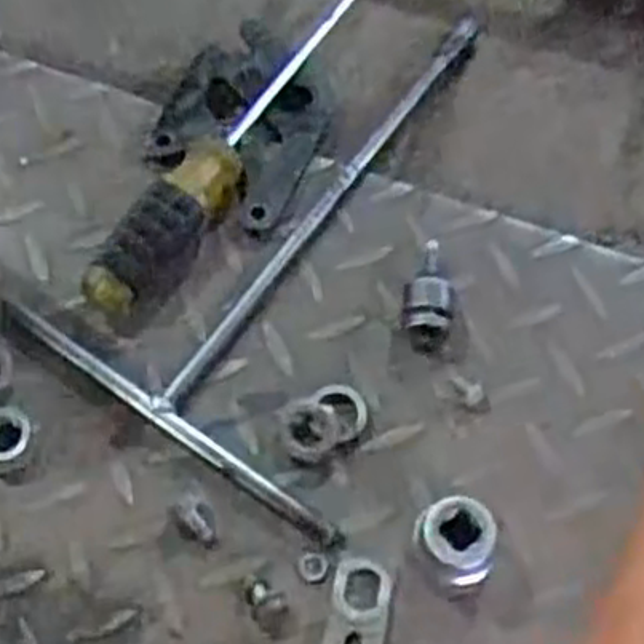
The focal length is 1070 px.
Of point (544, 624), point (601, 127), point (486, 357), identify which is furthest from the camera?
point (601, 127)

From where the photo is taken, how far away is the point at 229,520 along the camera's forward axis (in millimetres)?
483

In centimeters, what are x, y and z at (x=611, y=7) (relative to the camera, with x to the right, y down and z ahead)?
(15.8, -17.3, 59.1)

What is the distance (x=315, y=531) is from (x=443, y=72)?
0.863 ft

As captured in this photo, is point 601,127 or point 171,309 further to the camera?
point 601,127

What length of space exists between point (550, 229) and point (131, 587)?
27.3 cm

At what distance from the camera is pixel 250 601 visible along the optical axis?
1.541ft

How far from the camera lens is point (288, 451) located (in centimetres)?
49.6

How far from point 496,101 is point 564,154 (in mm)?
48

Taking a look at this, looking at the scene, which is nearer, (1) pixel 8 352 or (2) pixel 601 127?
(1) pixel 8 352

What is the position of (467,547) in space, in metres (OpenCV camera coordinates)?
(0.059, 0.091, 0.444)

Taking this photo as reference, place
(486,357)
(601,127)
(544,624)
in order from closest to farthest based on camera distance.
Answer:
(544,624)
(486,357)
(601,127)

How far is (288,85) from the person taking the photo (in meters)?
0.575

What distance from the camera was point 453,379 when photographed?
51.1 centimetres

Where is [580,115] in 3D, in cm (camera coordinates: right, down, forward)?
(14.2, -11.3, 59.3)

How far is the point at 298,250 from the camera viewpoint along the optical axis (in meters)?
0.542

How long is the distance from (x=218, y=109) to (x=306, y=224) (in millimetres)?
90

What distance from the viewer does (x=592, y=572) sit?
0.479 m

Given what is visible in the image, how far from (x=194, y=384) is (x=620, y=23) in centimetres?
31.1

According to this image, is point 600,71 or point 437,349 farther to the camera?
point 600,71

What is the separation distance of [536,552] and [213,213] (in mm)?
221

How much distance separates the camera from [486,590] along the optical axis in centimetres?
47.5

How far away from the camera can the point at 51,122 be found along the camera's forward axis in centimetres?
57.4
